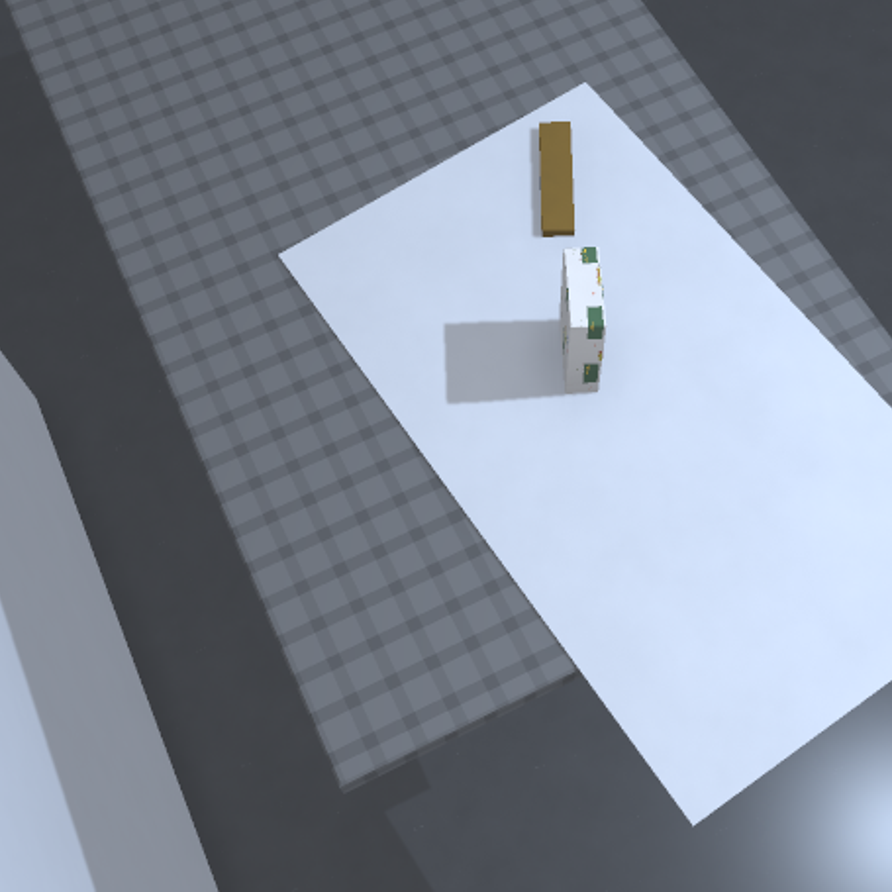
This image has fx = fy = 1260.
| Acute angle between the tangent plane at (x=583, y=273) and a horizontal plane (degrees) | 0 |
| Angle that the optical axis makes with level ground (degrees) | 65 |
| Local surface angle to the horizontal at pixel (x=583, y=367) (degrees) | 90 |
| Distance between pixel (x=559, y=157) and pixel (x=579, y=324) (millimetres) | 229 |
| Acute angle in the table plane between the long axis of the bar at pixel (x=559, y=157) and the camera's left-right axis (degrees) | 89 |
